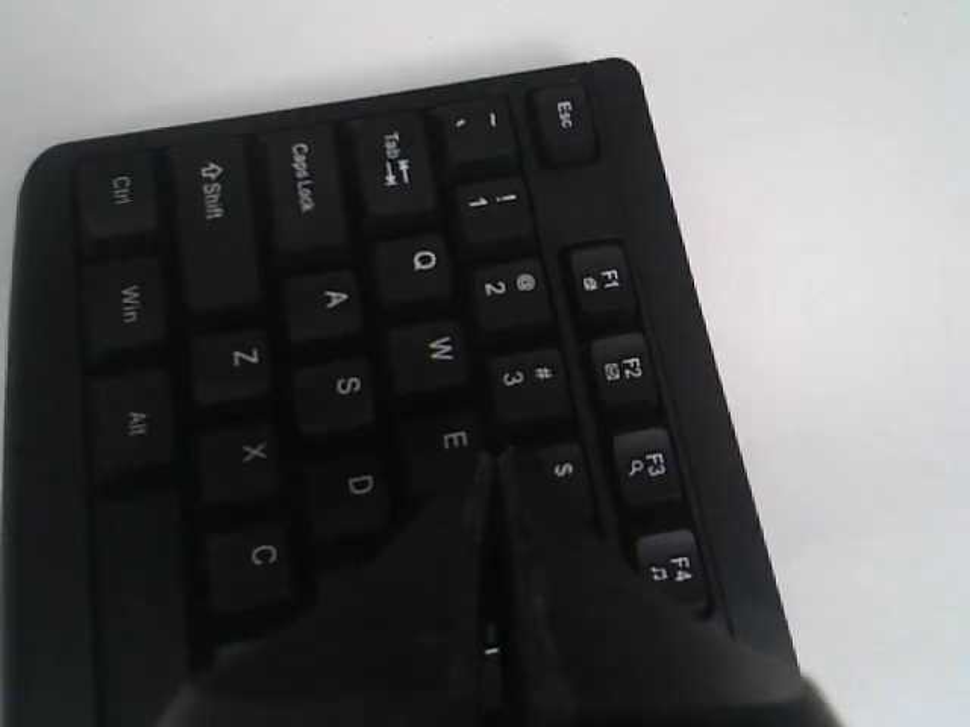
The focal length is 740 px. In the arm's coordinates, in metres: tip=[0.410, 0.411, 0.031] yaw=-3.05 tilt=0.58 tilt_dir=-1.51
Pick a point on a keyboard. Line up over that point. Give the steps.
Keyboard: at (284, 317)
Going straight down, the gripper lands at: (487, 537)
Offset right in the image ≈ -0.041 m
Offset up in the image ≈ 0.042 m
Image right, in the arm's axes = (cos(yaw), sin(yaw)) = (cos(-3.05), sin(-3.05)) = (-0.996, -0.091)
Image up, in the arm's axes = (-sin(yaw), cos(yaw)) = (0.091, -0.996)
Move = offset right × image right + offset up × image up = -0.041 × (-0.996, -0.091) + 0.042 × (0.091, -0.996) = (0.045, -0.038) m
Target = tip + move = (0.410, 0.411) + (0.045, -0.038) = (0.455, 0.373) m
Length of the move = √(0.045² + (-0.038)²) = 0.059 m
Lined up to begin with (within 0.02 m)? 0.059 ≥ 0.02, so no
